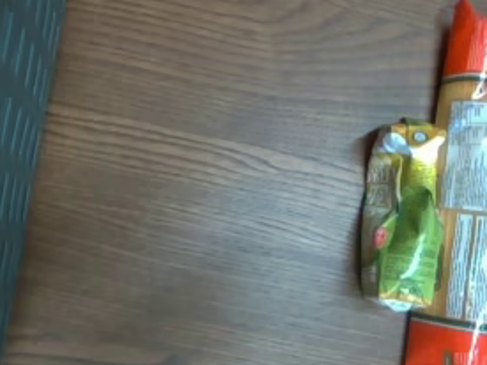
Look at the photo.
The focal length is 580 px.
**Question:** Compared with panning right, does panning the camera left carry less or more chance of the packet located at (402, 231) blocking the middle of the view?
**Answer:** less

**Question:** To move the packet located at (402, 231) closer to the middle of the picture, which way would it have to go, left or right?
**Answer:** left

